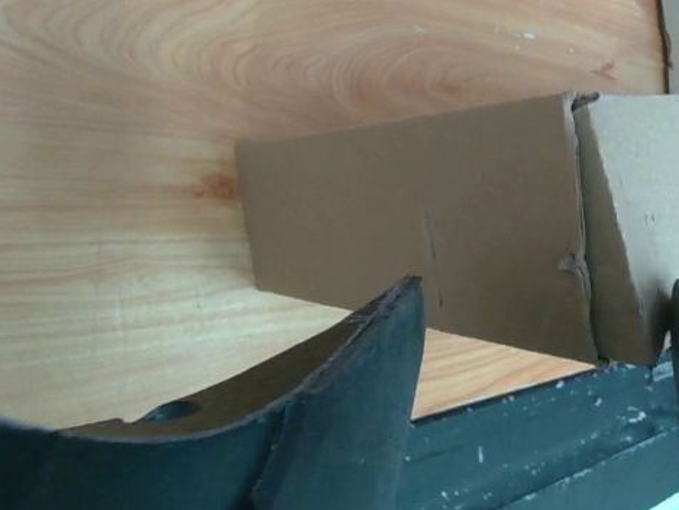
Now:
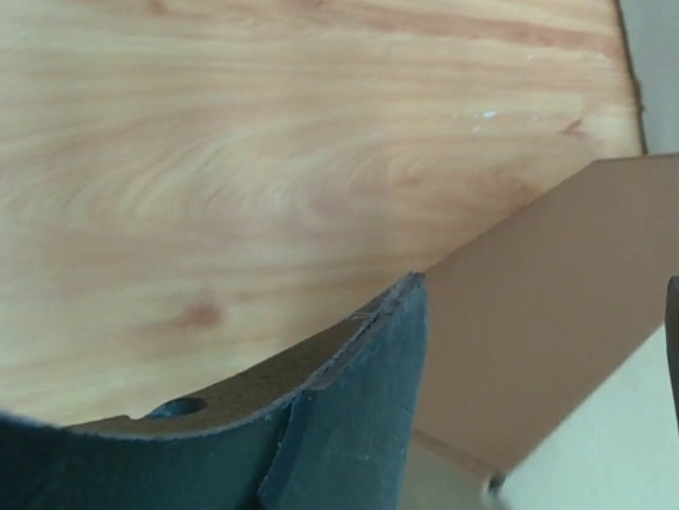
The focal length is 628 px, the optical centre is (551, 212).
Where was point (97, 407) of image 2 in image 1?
[90, 276]
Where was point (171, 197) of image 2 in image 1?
[200, 44]
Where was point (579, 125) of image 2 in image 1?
[611, 69]
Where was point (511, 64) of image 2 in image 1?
out of view
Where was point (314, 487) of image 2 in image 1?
on the gripper
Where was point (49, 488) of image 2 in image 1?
on the gripper
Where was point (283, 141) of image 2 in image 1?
[325, 11]
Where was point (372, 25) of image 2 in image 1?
out of view
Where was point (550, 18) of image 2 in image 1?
out of view
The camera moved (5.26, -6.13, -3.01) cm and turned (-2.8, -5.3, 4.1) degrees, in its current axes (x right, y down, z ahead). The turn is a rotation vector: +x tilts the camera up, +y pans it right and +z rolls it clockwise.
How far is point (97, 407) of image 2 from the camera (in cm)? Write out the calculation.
Match in image 1: (90, 276)
Lens distortion: small
With the camera's turn undone = (90, 276) rotated by (2.8, 5.3, -4.1) degrees = (180, 271)
Shift in y = 271 - 407 = -136 px
Pixels from centre = 271 - 212 = 59 px
Depth = (focal length * move down - pixels from centre * move ahead) / shift = (628 * (-6.13) - 59 * (-3.01)) / (-136) = (-3849.64 - (-177.59)) / (-136) = -3672.05 / (-136) = 27.0 cm
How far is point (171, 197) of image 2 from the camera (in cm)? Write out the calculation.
Match in image 1: (200, 44)
Lens distortion: small
With the camera's turn undone = (200, 44) rotated by (2.8, 5.3, -4.1) degrees = (257, 42)
Shift in y = 42 - 197 = -155 px
Pixels from centre = 42 - 212 = -170 px
Depth = (focal length * move down - pixels from centre * move ahead) / shift = (628 * (-6.13) - (-170) * (-3.01)) / (-155) = (-3849.64 - 511.7) / (-155) = -4361.34 / (-155) = 28.1 cm
